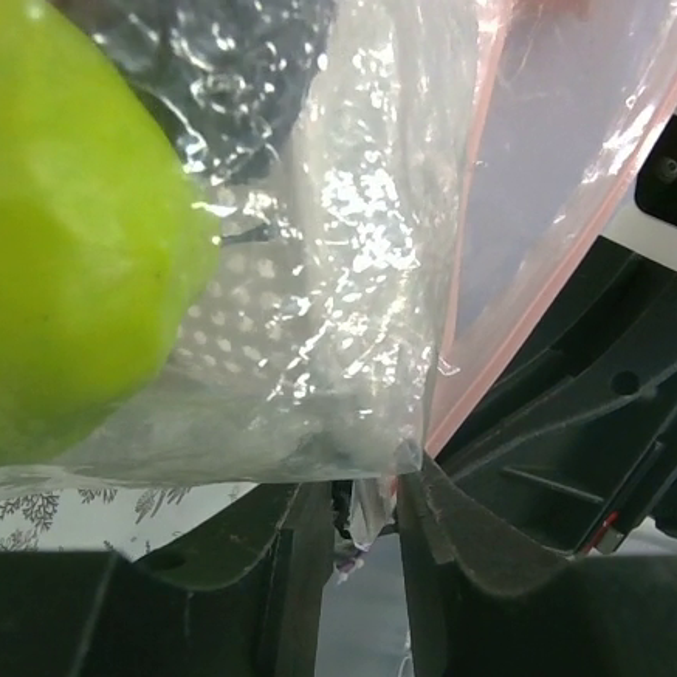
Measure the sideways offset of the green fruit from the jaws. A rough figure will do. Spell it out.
three centimetres to the left
